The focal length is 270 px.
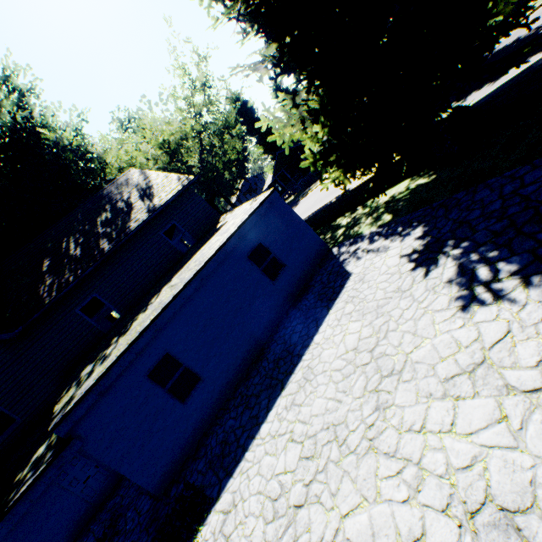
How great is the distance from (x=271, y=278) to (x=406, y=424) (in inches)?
290

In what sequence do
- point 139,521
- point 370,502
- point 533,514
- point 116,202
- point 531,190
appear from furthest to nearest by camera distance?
1. point 116,202
2. point 139,521
3. point 531,190
4. point 370,502
5. point 533,514

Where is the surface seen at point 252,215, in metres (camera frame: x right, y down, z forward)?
(-0.70, -2.13, 10.41)

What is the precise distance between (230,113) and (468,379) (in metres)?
24.2

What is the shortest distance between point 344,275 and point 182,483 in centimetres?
735

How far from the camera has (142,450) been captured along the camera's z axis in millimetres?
7574

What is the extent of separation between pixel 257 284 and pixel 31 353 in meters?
9.47

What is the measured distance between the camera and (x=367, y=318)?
6.13 metres

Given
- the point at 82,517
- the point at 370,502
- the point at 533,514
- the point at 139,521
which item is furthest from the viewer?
the point at 82,517

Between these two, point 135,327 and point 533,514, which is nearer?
point 533,514

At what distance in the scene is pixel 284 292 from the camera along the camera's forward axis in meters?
10.4

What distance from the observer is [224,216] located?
569 inches

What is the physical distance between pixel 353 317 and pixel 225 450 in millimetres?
4565

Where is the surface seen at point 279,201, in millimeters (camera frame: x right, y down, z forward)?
(366, -2837, 11141)

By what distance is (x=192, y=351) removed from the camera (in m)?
8.62

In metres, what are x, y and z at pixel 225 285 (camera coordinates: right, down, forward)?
(-1.59, 0.52, 9.49)

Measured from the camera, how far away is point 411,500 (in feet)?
10.1

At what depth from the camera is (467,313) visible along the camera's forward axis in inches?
167

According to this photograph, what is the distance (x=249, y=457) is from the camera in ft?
19.1

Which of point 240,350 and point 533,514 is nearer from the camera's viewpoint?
point 533,514

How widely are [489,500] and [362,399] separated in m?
2.08

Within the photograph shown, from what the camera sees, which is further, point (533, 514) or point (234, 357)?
point (234, 357)

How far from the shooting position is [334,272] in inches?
373
